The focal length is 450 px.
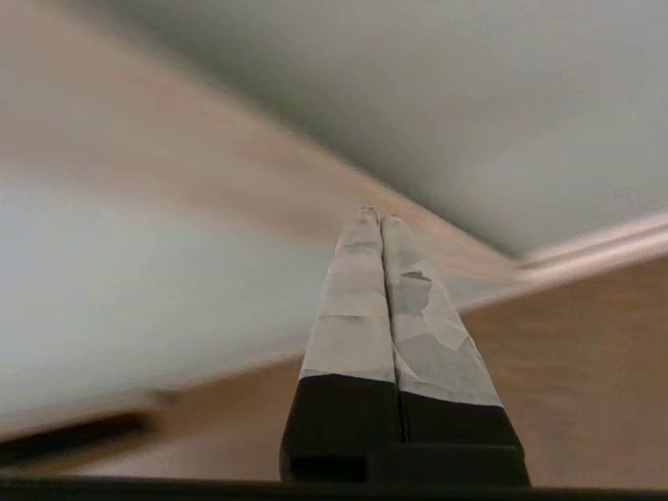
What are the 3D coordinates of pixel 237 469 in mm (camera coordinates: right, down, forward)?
(-225, 510, 1034)

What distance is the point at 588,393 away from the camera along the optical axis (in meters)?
0.757

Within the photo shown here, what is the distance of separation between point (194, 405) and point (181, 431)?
7.9cm

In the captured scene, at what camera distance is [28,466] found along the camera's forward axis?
912mm

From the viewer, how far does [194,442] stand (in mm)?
1106

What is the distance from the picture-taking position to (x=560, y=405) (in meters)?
0.772

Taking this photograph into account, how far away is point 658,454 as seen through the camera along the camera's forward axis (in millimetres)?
702

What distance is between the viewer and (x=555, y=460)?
2.498 feet

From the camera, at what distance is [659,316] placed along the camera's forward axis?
0.729m

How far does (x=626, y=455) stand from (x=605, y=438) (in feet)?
0.122

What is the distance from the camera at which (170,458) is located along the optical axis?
3.726ft

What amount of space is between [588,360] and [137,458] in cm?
112.0

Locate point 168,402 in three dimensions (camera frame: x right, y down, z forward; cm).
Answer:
(-43.3, 39.7, 116.1)

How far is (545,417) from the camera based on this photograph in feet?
2.557

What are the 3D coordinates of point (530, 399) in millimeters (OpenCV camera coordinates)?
(352, 265, 791)
